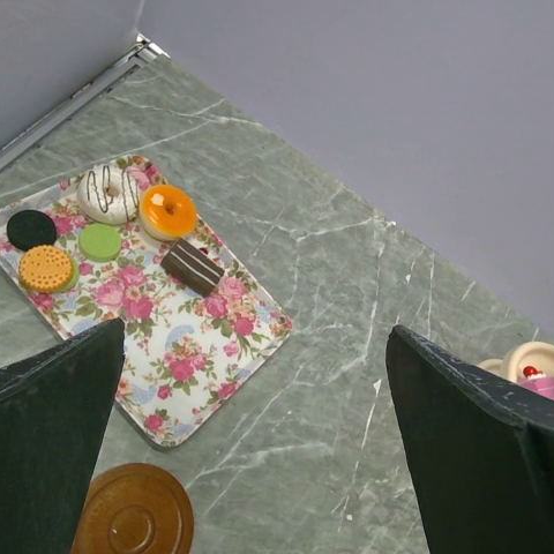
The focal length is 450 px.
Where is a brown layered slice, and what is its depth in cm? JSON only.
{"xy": [185, 262], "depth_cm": 50.3}
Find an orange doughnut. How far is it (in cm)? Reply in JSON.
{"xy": [166, 207], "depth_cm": 52.4}
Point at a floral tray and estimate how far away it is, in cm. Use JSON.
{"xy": [195, 346], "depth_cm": 49.4}
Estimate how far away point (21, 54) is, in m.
0.478
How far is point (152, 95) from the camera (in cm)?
63.1
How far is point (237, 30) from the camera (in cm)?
62.7
